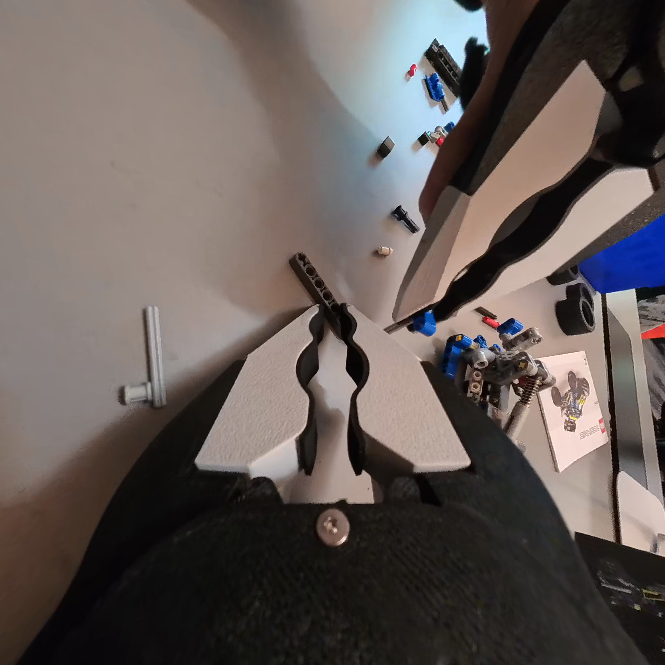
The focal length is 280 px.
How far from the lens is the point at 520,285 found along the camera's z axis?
0.411 feet

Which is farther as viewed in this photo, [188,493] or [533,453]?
[533,453]

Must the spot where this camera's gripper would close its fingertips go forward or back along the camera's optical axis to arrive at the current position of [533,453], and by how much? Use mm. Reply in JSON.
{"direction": "forward", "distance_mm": 91}

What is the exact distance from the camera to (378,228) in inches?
7.75

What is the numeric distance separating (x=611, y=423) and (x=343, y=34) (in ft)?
1.700

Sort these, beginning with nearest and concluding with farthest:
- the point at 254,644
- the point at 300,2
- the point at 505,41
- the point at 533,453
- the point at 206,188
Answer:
the point at 254,644 < the point at 505,41 < the point at 206,188 < the point at 300,2 < the point at 533,453

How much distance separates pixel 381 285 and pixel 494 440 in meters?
0.132

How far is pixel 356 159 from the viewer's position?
0.199 metres

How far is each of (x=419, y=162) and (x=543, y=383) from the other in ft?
0.656

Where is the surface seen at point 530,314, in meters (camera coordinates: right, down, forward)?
(0.209, -0.019, 0.295)

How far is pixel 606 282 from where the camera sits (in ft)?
1.336

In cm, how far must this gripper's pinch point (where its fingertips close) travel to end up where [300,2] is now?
23.0

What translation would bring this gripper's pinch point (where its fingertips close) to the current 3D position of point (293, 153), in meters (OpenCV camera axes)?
(-0.024, -0.094, 0.017)

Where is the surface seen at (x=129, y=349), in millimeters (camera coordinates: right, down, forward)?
(-78, 7, 107)

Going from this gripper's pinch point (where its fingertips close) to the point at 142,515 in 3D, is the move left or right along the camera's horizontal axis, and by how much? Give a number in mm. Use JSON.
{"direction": "left", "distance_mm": 37}

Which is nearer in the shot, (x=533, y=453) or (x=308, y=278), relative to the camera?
(x=308, y=278)

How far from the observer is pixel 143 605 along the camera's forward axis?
0.134ft

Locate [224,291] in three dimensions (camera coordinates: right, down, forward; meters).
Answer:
(-0.051, -0.019, 0.131)

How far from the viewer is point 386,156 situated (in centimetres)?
21.4

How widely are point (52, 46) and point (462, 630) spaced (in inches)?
8.65

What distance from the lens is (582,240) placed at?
11.4 cm

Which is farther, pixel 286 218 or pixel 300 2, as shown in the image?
pixel 300 2

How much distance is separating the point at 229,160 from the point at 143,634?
0.565 feet

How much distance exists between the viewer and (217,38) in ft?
0.516

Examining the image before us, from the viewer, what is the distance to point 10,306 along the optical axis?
0.092 meters

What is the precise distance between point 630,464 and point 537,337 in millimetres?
353

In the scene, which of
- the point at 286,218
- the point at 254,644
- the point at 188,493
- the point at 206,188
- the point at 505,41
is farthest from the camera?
the point at 286,218
